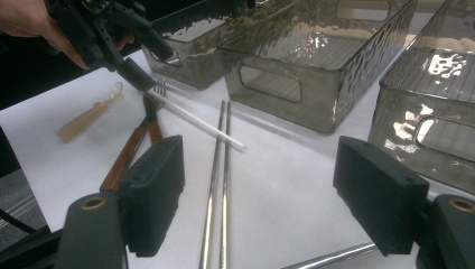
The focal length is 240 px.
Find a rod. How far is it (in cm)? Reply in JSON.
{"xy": [206, 234], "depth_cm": 19.7}
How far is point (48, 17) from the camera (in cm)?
24.1
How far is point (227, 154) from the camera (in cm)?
26.1
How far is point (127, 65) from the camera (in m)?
0.26
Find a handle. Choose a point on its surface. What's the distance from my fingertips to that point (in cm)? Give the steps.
Where the fingertips would meet: pixel (256, 153), depth ≈ 11.2 cm
Handle: pixel (76, 126), depth ≈ 33.6 cm
Ahead = object depth - fingertip depth = 33.6 - 11.2 = 22.4 cm
Right of the fingertips ≈ -23.2 cm
Down from the fingertips ≈ -2.1 cm
Straight-line distance = √(ahead² + right² + down²) = √(22.4² + (-23.2)² + (-2.1)²) = 32.3 cm
